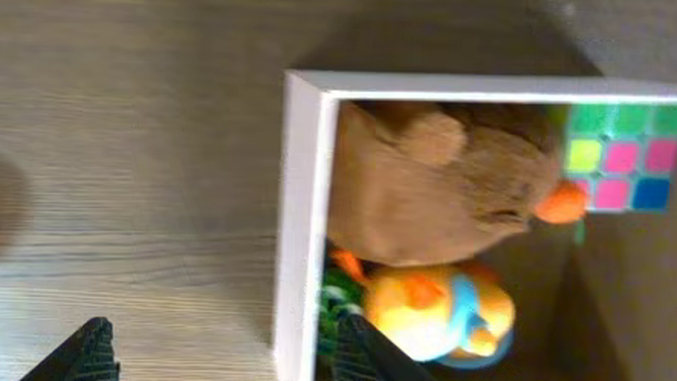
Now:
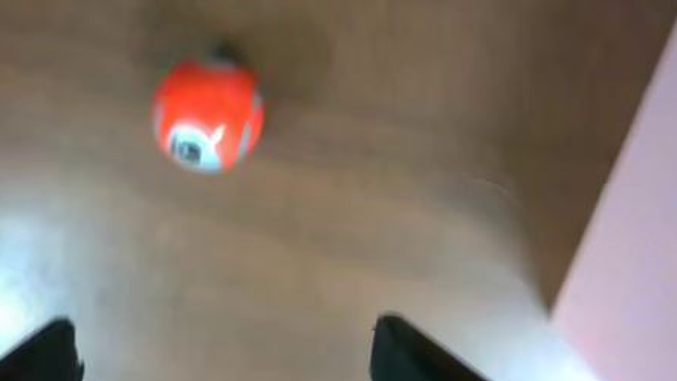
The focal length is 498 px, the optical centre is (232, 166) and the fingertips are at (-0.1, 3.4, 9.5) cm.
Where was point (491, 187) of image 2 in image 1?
[195, 265]
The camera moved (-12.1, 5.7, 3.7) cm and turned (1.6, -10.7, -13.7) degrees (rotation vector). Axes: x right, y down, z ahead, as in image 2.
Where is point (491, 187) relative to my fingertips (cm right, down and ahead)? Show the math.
Match in image 1: (195, 265)
Lens distortion: small
Corrected for the turn = (195, 265) rotated by (-1.6, 10.7, 13.7) degrees = (263, 279)
Shift in x = 263 - 491 = -228 px
Pixels from centre = 263 - 232 = 31 px
Depth = (focal length * move right - pixels from centre * move ahead) / shift = (498 * (-12.1) - 31 * 3.7) / (-228) = (-6025.8 - 114.7) / (-228) = -6140.5 / (-228) = 26.9 cm
Right of the camera = (x - centre x) * depth / focal length = (491 - 232) * 26.9 / 498 = 14.0 cm
Down from the camera = (y - centre y) * depth / focal length = (187 - 166) * 26.9 / 498 = 1.1 cm
Offset = (right, down, depth) - fingertips = (14.0, 1.1, 26.9) - (-0.1, 3.4, 9.5) = (14.1, -2.3, 17.4) cm
Would the fingertips close on that exact spot? no
